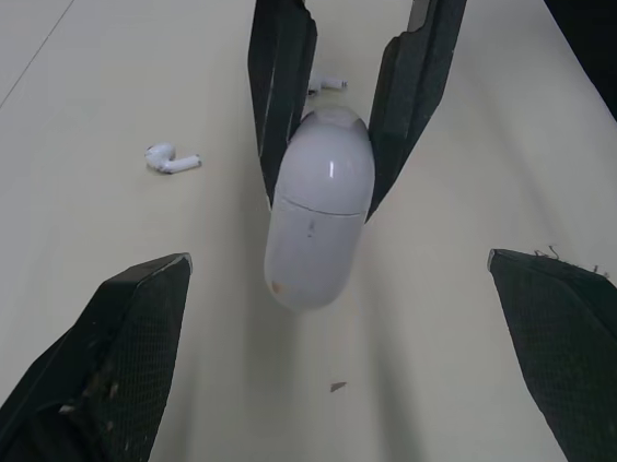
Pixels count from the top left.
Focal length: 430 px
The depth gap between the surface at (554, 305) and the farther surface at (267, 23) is 24 millimetres.
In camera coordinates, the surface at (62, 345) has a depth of 63 millimetres.
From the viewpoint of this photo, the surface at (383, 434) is 154 millimetres away.
